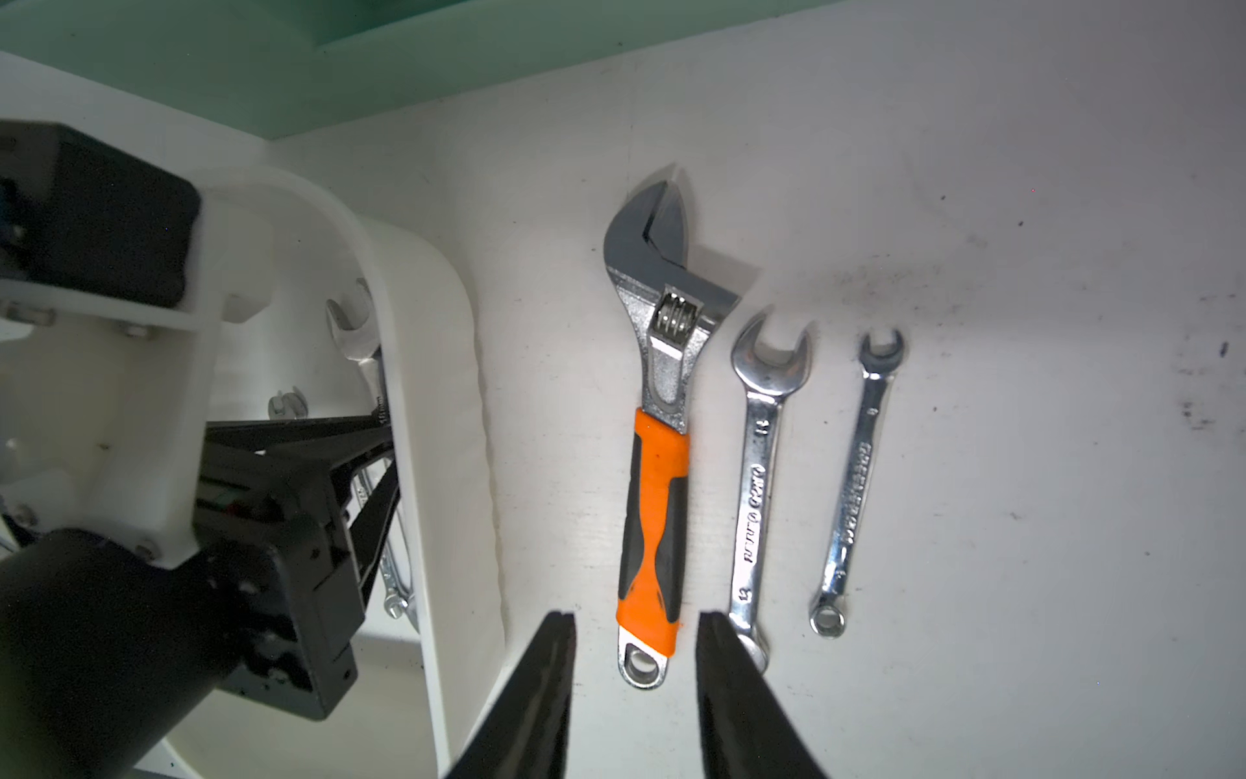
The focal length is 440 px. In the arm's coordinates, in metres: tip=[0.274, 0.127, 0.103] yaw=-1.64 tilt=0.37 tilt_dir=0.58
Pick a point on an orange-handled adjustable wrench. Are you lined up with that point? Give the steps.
Orange-handled adjustable wrench: pixel (657, 500)
Going straight down, the gripper lands at: (674, 485)
Offset right in the picture: about -0.007 m
Offset up in the picture: about -0.006 m
Picture right, in the arm's axes = (cos(yaw), sin(yaw)) = (cos(-1.64), sin(-1.64)) = (-0.069, -0.998)
Picture up, in the arm's axes = (-sin(yaw), cos(yaw)) = (0.998, -0.069)
Move = offset right * picture right + offset up * picture up = -0.007 * (-0.069, -0.998) + (-0.006) * (0.998, -0.069) = (-0.006, 0.007) m
Goal = tip + move = (0.274, 0.127) + (-0.006, 0.007) = (0.268, 0.134) m
Distance to move = sqrt((-0.006)^2 + 0.007^2) = 0.009 m
Lined up (within 0.02 m)? 0.009 < 0.02, so yes
